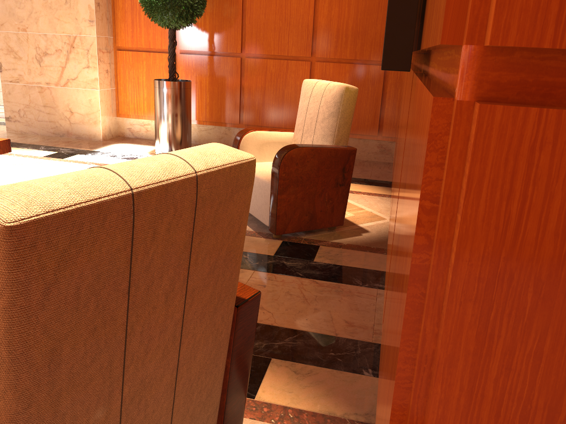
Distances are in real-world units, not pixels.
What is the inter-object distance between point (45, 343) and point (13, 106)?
619cm

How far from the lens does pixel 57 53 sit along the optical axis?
5664 millimetres

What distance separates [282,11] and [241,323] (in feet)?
15.4

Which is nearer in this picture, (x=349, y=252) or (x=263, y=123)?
(x=349, y=252)

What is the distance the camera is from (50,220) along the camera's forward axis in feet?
2.09

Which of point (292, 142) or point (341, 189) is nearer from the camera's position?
point (341, 189)

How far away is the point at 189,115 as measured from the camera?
524 centimetres

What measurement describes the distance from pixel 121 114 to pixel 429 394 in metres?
6.05

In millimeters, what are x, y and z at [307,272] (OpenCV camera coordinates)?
(134, 436, 2664)

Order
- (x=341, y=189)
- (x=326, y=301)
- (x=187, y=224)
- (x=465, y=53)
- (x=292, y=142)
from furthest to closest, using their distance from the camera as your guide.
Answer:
(x=292, y=142), (x=341, y=189), (x=326, y=301), (x=187, y=224), (x=465, y=53)

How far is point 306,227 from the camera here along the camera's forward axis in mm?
3148

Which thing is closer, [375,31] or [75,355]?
[75,355]

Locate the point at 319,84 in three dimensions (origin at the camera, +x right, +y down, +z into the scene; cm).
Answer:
(25, -74, 336)

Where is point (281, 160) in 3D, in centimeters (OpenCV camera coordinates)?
(-1, -19, 293)

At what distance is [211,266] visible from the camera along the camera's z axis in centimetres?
100

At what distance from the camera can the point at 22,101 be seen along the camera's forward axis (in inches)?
234

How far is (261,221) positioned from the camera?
3225mm

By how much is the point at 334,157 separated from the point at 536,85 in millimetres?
2661

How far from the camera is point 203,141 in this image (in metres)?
5.93

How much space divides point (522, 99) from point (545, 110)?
0.10 ft

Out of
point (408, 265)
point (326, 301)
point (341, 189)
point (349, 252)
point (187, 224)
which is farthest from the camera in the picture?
point (341, 189)

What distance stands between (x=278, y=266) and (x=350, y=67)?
3.20 metres

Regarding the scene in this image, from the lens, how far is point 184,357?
40.2 inches
